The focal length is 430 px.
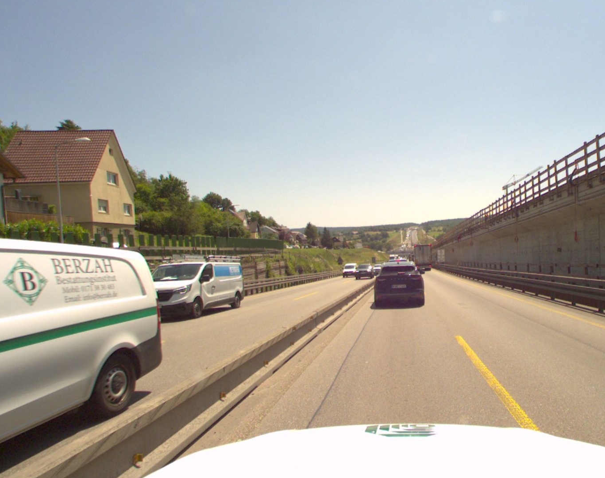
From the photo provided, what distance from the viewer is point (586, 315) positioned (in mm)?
10084

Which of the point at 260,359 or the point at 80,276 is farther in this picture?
the point at 260,359

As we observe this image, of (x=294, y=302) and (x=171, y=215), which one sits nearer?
(x=294, y=302)

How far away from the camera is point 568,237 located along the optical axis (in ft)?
67.4

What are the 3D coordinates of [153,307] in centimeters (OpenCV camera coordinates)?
(-173, 85, 574)

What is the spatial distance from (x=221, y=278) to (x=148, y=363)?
11756 mm

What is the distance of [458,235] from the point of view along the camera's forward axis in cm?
5653

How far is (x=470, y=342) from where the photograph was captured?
24.7ft

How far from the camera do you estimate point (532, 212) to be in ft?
77.5

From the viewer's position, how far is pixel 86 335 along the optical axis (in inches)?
184

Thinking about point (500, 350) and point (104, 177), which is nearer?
point (500, 350)

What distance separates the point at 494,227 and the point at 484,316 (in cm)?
2597

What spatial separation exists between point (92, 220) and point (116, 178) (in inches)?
244

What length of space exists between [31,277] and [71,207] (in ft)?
134

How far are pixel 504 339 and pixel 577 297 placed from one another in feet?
22.7

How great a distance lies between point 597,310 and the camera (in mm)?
10833

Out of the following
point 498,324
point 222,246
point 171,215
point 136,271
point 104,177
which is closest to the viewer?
point 136,271

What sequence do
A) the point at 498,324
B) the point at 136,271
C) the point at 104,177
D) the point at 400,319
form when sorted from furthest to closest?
the point at 104,177 > the point at 400,319 > the point at 498,324 > the point at 136,271

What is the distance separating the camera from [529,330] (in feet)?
27.3

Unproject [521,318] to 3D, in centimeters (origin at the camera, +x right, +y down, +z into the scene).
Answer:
(572, 203, 1016)

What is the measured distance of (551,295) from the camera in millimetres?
14715

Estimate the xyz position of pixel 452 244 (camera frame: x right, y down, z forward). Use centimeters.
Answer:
(2481, 74, 6678)

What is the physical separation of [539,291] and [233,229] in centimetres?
6461
